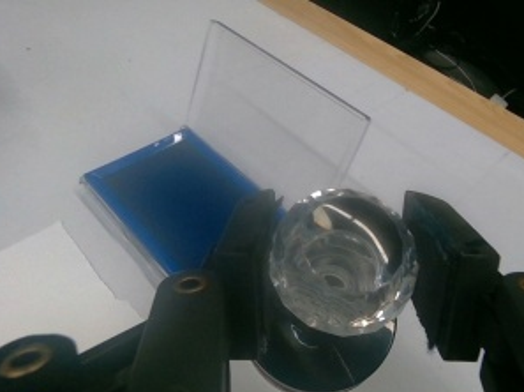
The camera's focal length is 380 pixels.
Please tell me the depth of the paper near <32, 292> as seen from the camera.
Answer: 21.9 cm
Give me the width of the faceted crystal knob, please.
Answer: 3.3 cm
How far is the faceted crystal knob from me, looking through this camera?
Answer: 8.9 cm
